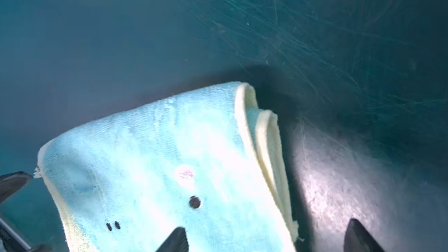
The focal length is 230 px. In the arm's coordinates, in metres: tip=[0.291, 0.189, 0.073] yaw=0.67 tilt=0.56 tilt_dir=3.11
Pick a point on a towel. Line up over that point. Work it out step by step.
Towel: pixel (157, 172)
Where the gripper would land: (287, 189)
Gap right in the image ≈ -0.094 m
Gap up in the image ≈ -0.002 m
Image right, in the arm's axes = (cos(yaw), sin(yaw)) = (cos(0.67), sin(0.67)) = (0.784, 0.621)
Image up, in the arm's axes = (-sin(yaw), cos(yaw)) = (-0.621, 0.784)
Move = gap right · image right + gap up · image up = -0.094 · (0.784, 0.621) + (-0.002) · (-0.621, 0.784) = (-0.072, -0.060) m
New position = tip + move = (0.291, 0.189) + (-0.072, -0.060) = (0.219, 0.129) m
Distance to move = √((-0.072)² + (-0.060)²) = 0.094 m
Lined up before the move (within 0.02 m)? 0.094 ≥ 0.02, so no
